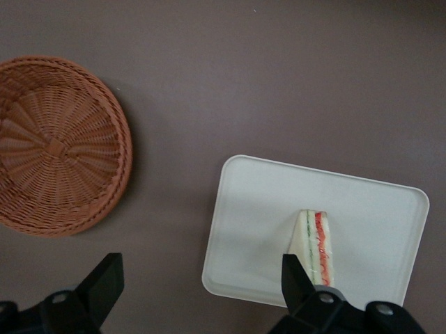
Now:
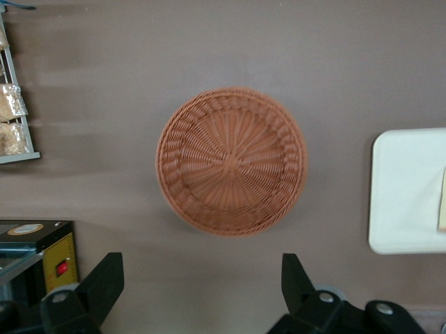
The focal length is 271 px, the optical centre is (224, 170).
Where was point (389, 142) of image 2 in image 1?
[241, 168]
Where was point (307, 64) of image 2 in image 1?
[166, 58]
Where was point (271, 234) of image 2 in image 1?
[94, 243]
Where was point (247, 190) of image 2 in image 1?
[70, 184]
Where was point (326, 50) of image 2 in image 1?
[189, 48]
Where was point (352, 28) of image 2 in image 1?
[221, 31]
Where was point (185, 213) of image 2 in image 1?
out of view
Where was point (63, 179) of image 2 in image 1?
out of view
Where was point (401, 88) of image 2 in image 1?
[264, 110]
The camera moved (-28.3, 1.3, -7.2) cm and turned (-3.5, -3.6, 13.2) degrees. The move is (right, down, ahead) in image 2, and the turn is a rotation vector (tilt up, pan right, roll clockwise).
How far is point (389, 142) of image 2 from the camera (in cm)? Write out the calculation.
Match in image 1: (241, 168)
Lens distortion: small
Without the rotation = (241, 168) rotated by (3.5, 3.6, -13.2) degrees = (255, 146)
Shift in x = 255 - 389 = -134 px
Pixels from centre = 255 - 224 = 31 px
Depth = (focal length * move right - pixels from centre * move ahead) / shift = (271 * (-28.3) - 31 * (-7.2)) / (-134) = (-7669.3 - (-223.2)) / (-134) = -7446.1 / (-134) = 55.6 cm
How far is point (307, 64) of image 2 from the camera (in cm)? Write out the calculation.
Match in image 1: (166, 58)
Lens distortion: small
Without the rotation = (166, 58) rotated by (3.5, 3.6, -13.2) degrees = (156, 55)
Shift in x = 156 - 307 = -151 px
Pixels from centre = 156 - 224 = -68 px
Depth = (focal length * move right - pixels from centre * move ahead) / shift = (271 * (-28.3) - (-68) * (-7.2)) / (-151) = (-7669.3 - 489.6) / (-151) = -8158.9 / (-151) = 54.0 cm
